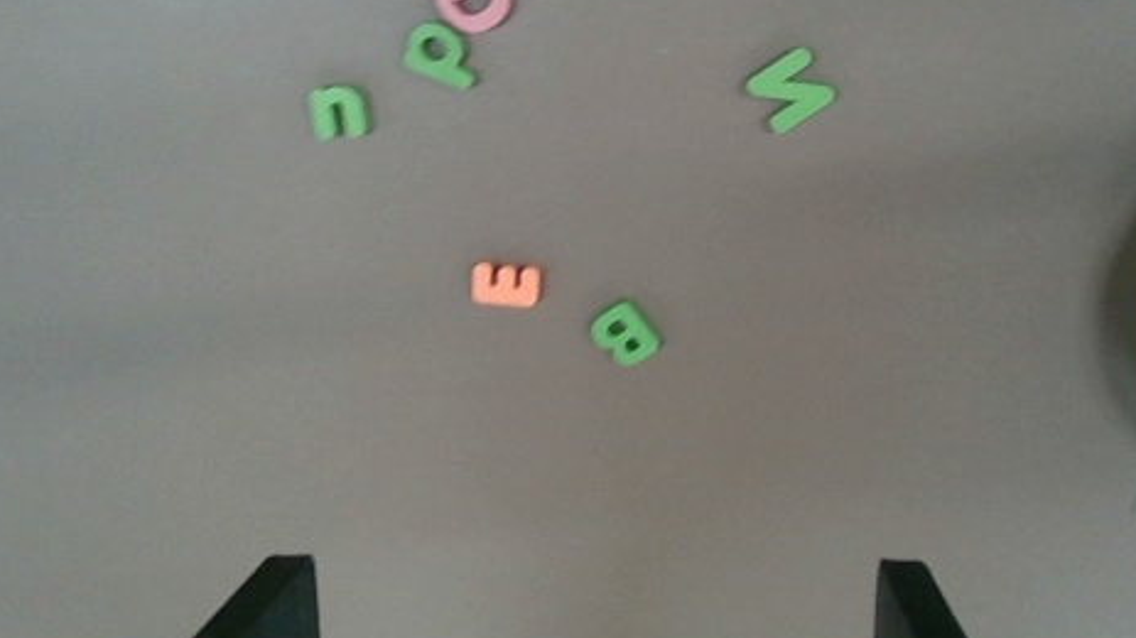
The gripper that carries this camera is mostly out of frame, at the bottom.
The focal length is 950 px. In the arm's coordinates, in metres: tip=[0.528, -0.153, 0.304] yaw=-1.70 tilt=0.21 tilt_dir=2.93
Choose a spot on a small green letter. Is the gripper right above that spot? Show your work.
Small green letter: at (624, 330)
Going straight down, the gripper lands at: (643, 195)
Offset right in the picture ≈ -0.011 m
Offset up in the picture ≈ -0.068 m
Picture right, in the arm's axes = (cos(yaw), sin(yaw)) = (cos(-1.70), sin(-1.70)) = (-0.129, -0.992)
Picture up, in the arm's axes = (-sin(yaw), cos(yaw)) = (0.992, -0.129)
Move = offset right × picture right + offset up × picture up = -0.011 × (-0.129, -0.992) + (-0.068) × (0.992, -0.129) = (-0.066, 0.020) m
Target = tip + move = (0.528, -0.153) + (-0.066, 0.020) = (0.462, -0.133) m
Length of the move = √((-0.066)² + 0.020²) = 0.069 m
Lined up (within 0.02 m)? 0.069 ≥ 0.02, so no
